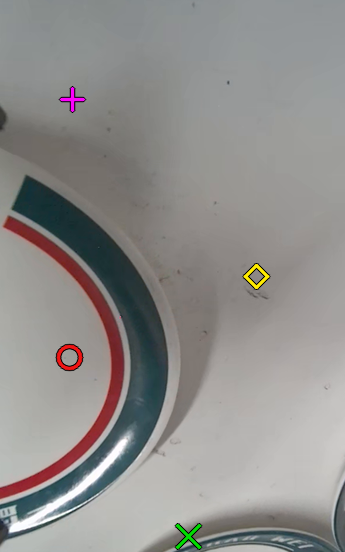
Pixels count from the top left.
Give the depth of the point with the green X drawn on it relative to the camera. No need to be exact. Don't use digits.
twenty-three centimetres
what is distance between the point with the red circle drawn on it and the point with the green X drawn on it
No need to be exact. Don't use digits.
fourteen centimetres
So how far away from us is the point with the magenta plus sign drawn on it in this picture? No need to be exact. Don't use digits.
fifteen centimetres
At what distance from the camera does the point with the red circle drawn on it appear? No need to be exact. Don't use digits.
eighteen centimetres
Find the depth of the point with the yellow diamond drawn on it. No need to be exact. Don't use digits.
eighteen centimetres
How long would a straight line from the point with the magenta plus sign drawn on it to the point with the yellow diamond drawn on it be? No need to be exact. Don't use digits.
ten centimetres
